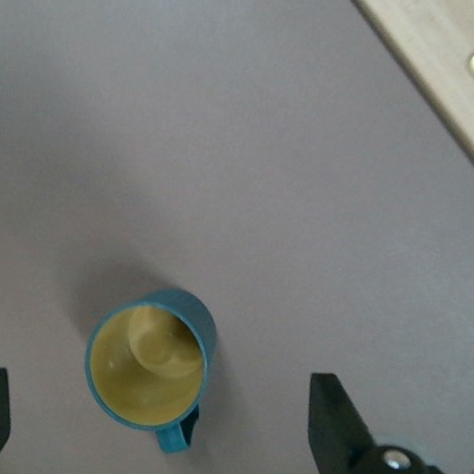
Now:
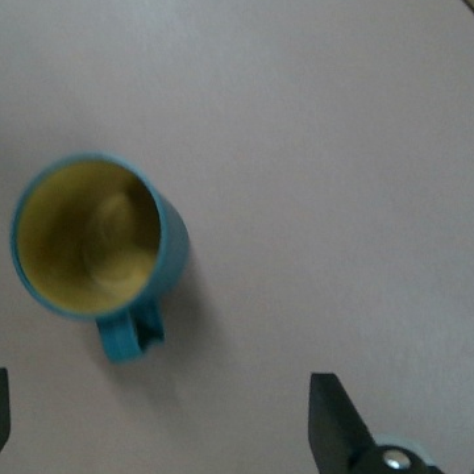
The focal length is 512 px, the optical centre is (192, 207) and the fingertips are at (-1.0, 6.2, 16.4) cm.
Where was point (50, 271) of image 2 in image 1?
[117, 391]
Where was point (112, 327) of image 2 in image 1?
[166, 432]
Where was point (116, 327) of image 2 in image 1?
[169, 431]
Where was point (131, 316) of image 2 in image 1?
[180, 424]
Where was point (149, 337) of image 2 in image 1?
[190, 424]
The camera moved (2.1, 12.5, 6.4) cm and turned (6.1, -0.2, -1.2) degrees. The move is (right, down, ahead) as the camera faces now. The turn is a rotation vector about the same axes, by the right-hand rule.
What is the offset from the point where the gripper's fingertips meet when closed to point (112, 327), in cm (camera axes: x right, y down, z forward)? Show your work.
Same point in image 1: (166, 432)
Lens distortion: small
With the camera's turn undone = (166, 432) rotated by (-6.1, 0.2, 1.2) degrees = (161, 500)
Shift in y = 500 − 327 = 173 px
Pixels from centre = 500 − 207 = 293 px
Depth = (focal length × move down − pixels from centre × move ahead) ÷ shift = (512 × 12.5 − 293 × 6.4) ÷ 173 = (6400 − 1875.2) ÷ 173 = 4524.8 ÷ 173 = 26.2 cm
Right of the camera = (x − centre x) × depth ÷ focal length = (112 − 192) × 26.2 ÷ 512 = -4.1 cm
Down from the camera = (y − centre y) × depth ÷ focal length = (327 − 207) × 26.2 ÷ 512 = 6.1 cm
Offset = (right, down, depth) − fingertips = (-4.1, 6.1, 26.2) − (-1.0, 6.2, 16.4) = (-3.1, -0.1, 9.8) cm
Is that point where the fingertips would close? no
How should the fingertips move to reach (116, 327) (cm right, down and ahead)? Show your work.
Same point in image 1: (169, 431)
Lens distortion: small
With the camera's turn undone = (169, 431) rotated by (-6.1, 0.2, 1.2) degrees = (164, 499)
Shift in y = 499 − 327 = 172 px
Pixels from centre = 499 − 207 = 292 px
Depth = (focal length × move down − pixels from centre × move ahead) ÷ shift = (512 × 12.5 − 292 × 6.4) ÷ 172 = (6400 − 1868.8) ÷ 172 = 4531.2 ÷ 172 = 26.3 cm
Right of the camera = (x − centre x) × depth ÷ focal length = (116 − 192) × 26.3 ÷ 512 = -3.9 cm
Down from the camera = (y − centre y) × depth ÷ focal length = (327 − 207) × 26.3 ÷ 512 = 6.2 cm
Offset = (right, down, depth) − fingertips = (-3.9, 6.2, 26.3) − (-1.0, 6.2, 16.4) = (-2.9, 0.0, 9.9) cm
Is that point where the fingertips would close? no
